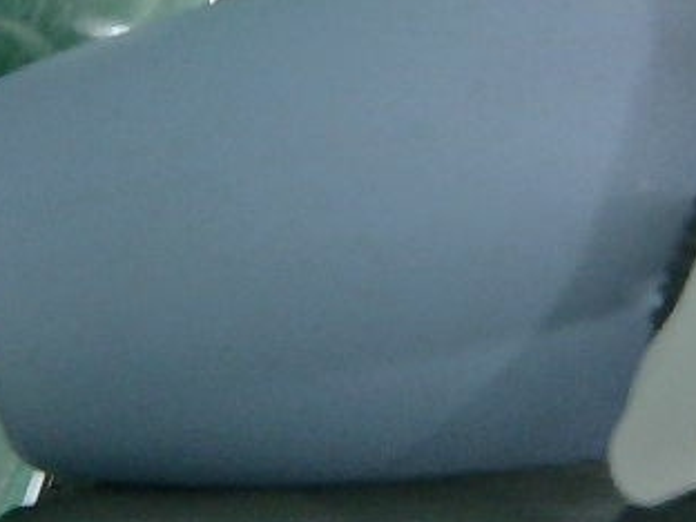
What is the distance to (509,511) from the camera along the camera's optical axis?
112 millimetres

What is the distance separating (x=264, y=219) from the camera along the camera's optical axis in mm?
137

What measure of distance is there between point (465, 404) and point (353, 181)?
3.5cm

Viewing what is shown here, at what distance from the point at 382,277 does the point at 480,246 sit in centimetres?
1.3

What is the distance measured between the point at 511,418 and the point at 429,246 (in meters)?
0.029

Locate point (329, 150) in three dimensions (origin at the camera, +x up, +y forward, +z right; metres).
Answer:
(0.015, 0.136, -0.002)

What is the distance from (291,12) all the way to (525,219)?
1.76 inches

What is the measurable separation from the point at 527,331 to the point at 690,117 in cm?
3.5

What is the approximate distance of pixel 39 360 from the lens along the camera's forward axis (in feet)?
0.488

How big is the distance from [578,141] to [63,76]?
2.98 inches

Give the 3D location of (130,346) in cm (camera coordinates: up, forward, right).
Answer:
(-1.2, 14.4, -3.0)

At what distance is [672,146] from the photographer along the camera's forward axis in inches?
5.15

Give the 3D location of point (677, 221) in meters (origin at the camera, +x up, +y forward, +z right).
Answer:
(0.005, 0.130, 0.041)

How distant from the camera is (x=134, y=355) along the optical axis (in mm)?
144

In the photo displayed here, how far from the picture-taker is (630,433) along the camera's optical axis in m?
0.102

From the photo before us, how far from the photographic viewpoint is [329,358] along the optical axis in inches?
5.57

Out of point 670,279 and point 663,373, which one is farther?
point 670,279

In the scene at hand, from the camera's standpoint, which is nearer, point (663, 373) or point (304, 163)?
point (663, 373)

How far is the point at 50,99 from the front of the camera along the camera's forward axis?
0.493ft

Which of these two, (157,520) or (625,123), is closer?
(157,520)

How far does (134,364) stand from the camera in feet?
0.476
